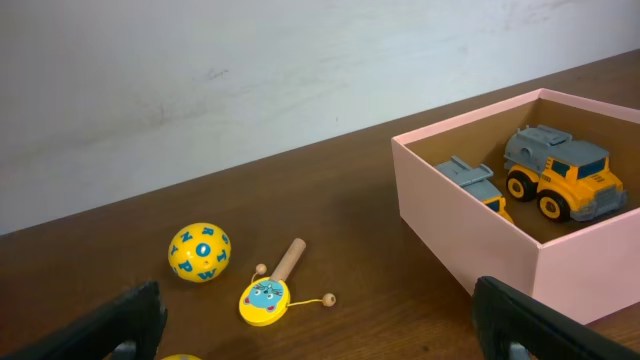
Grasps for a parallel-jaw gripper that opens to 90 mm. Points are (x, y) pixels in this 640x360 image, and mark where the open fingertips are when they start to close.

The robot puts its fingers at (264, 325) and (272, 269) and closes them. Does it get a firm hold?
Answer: No

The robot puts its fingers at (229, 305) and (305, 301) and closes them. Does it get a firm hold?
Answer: Yes

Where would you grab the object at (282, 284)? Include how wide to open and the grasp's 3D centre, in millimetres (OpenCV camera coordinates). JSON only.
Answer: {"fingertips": [[241, 290], [303, 293]], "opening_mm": 69, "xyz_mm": [-50, 111, 326]}

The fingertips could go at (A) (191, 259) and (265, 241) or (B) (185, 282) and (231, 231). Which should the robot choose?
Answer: B

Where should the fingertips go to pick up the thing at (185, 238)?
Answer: [[163, 267], [238, 239]]

